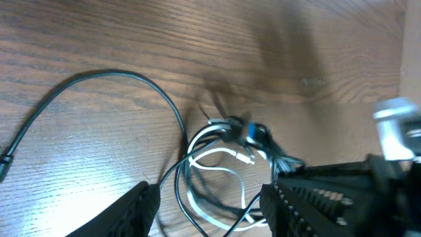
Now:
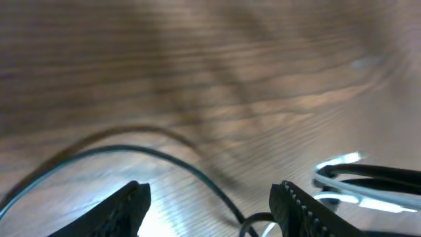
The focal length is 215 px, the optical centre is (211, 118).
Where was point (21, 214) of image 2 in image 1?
[73, 104]
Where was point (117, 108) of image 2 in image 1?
[140, 59]
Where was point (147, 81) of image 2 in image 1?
[162, 48]
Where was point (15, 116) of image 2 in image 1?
[84, 45]
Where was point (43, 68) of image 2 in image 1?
[105, 22]
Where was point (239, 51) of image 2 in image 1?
[223, 47]
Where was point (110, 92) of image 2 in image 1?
[138, 48]
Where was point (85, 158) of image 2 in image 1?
[115, 83]
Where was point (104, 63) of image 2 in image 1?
[139, 30]
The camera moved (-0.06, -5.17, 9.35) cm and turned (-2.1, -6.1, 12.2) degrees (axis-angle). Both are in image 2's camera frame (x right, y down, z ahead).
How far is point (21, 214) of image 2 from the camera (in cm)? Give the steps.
Same point in image 1: (73, 104)
Lens distortion: small
Without the rotation = (73, 104) rotated by (2.1, 6.1, -12.2) degrees = (102, 123)
Disparity in y = 123 − 214 = -91 px
Pixels from centre = 123 − 118 = 5 px
Depth = (focal length × move down − pixels from centre × move ahead) / disparity = (215 × (-5.17) − 5 × 9.35) / (-91) = (-1111.55 − 46.75) / (-91) = -1158.3 / (-91) = 12.7 cm
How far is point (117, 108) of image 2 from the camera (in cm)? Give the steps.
Same point in image 1: (140, 59)
Lens distortion: small
Without the rotation = (140, 59) rotated by (2.1, 6.1, -12.2) degrees = (153, 66)
Disparity in y = 66 − 108 = -42 px
Pixels from centre = 66 − 118 = -52 px
Depth = (focal length × move down − pixels from centre × move ahead) / disparity = (215 × (-5.17) − (-52) × 9.35) / (-42) = (-1111.55 − (-486.2)) / (-42) = -625.35 / (-42) = 14.9 cm
